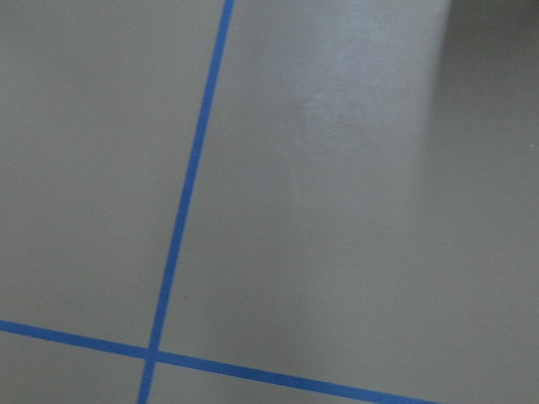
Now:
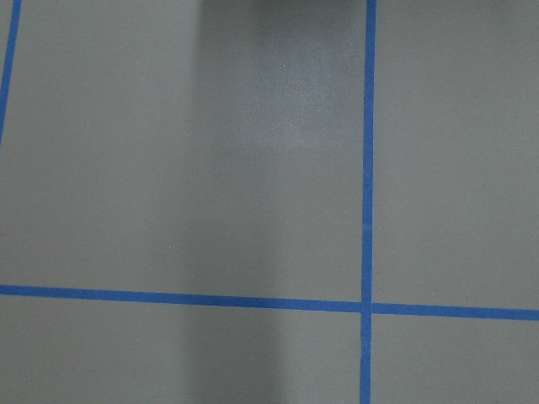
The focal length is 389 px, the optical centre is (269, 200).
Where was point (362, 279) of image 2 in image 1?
out of view
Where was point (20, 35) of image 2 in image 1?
[221, 71]
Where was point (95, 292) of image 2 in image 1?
[293, 379]
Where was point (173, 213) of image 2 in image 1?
[387, 300]
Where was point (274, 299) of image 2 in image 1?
out of view
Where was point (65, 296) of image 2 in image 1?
[258, 379]
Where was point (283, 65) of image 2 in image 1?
[526, 144]
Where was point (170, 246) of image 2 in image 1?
[382, 338]
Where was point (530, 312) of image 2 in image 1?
out of view
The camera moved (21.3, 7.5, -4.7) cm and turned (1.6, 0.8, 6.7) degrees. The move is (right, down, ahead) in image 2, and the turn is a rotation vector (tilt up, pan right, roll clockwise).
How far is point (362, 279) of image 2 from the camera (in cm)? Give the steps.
In image 1: out of view, so can't triangulate
Depth ≈ 38.3 cm
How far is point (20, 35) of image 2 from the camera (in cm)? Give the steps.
In image 1: (221, 71)
Lens distortion: small
Corrected for the turn = (221, 71) rotated by (-1.6, -0.8, -6.7) degrees = (202, 89)
Disparity in x = 202 − 20 = 182 px
Pixels from centre = 202 − 269 = -67 px
Depth = (focal length × move right − pixels from centre × move ahead) / disparity = (389 × 21.3 − (-67) × (-4.7)) / 182 = (8285.7 − 314.9) / 182 = 7970.8 / 182 = 43.8 cm
